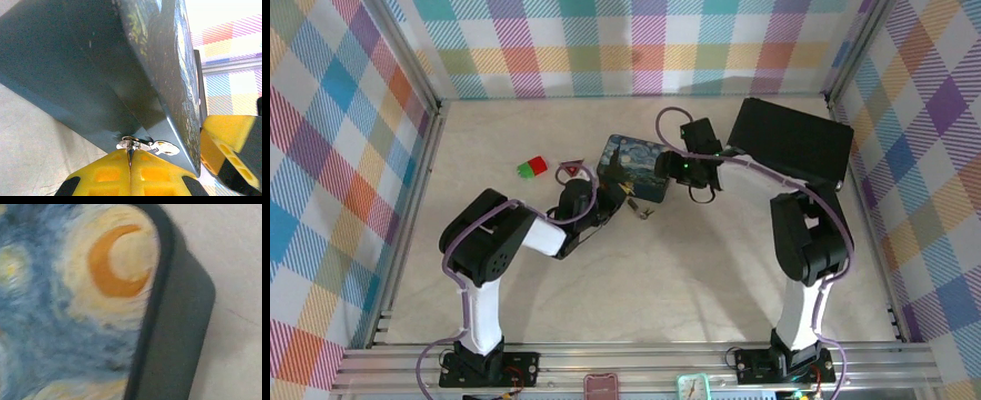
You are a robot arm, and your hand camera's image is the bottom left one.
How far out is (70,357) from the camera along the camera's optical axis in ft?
0.309

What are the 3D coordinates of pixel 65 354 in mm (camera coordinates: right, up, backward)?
(-18, -15, -95)

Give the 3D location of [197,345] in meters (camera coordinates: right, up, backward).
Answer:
(0.028, -0.018, -0.144)

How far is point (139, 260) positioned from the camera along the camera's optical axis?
9.2 cm

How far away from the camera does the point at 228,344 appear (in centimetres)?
15.0

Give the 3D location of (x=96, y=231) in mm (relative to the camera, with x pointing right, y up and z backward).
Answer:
(-10, 19, -99)

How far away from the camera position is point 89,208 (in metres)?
0.101

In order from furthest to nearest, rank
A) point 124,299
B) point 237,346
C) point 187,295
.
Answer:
point 237,346, point 187,295, point 124,299

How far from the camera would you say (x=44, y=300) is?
101 millimetres

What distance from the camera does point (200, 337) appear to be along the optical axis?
14.6 cm

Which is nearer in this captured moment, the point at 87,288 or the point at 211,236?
the point at 87,288

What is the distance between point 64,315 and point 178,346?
0.041 meters

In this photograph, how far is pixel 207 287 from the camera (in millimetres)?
141

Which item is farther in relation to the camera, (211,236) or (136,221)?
(211,236)

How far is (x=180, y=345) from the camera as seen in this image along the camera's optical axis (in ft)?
0.388

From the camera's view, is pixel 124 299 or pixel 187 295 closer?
pixel 124 299

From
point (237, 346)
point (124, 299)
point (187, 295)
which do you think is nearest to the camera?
point (124, 299)

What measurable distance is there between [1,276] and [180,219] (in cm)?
9.3

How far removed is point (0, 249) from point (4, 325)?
2.5 cm

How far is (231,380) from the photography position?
147 mm

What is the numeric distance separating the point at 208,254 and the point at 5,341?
99 millimetres

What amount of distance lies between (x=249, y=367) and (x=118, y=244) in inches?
3.36

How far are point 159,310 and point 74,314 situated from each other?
0.024 meters
